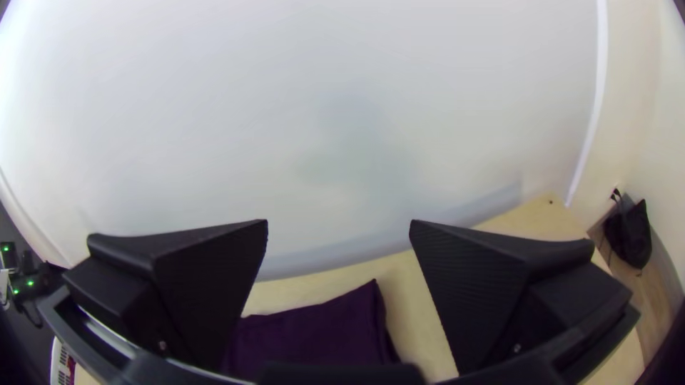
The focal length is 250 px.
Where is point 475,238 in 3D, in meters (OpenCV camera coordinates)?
(0.040, 0.022, 0.063)

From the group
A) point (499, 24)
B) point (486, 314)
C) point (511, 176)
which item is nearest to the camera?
point (486, 314)

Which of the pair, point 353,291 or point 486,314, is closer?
point 486,314

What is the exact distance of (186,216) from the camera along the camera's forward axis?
0.36 meters

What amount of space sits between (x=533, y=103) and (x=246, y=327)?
1.836 ft

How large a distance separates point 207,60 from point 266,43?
7.3 cm

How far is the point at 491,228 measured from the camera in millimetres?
292

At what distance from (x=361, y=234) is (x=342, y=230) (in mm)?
35

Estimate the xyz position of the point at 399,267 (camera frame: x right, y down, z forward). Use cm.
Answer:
(7.4, 13.7, 29.9)

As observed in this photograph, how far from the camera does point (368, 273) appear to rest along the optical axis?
1.000 ft

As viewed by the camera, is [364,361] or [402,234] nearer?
[364,361]

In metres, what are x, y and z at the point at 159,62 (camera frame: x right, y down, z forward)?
(-0.223, -0.123, 0.217)

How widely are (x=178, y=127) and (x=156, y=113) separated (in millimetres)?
39

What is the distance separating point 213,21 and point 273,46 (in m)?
0.08

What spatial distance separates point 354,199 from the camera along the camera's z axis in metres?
0.37

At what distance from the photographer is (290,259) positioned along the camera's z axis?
16.27 inches

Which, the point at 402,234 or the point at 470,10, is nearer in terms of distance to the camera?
the point at 470,10

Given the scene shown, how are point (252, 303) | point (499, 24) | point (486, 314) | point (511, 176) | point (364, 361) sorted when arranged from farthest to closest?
point (511, 176) → point (252, 303) → point (499, 24) → point (364, 361) → point (486, 314)

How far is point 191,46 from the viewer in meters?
0.22

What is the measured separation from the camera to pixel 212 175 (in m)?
0.32

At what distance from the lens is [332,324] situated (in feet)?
0.84

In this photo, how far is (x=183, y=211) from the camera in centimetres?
35.2

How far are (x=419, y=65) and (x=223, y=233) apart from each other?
0.884 ft
